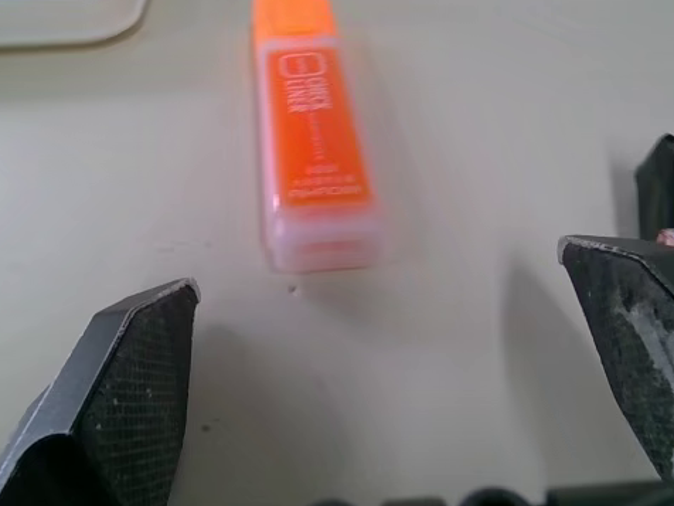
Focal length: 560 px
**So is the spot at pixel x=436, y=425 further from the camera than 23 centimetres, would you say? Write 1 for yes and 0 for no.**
0

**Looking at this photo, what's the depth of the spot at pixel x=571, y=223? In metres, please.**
approximately 0.132 metres

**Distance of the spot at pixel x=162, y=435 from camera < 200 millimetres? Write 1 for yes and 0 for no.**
1

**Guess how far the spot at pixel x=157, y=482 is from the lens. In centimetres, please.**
approximately 7.6 centimetres

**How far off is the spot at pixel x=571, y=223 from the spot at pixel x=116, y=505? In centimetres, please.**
approximately 11.1 centimetres

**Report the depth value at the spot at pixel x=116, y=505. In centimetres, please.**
approximately 6.5 centimetres

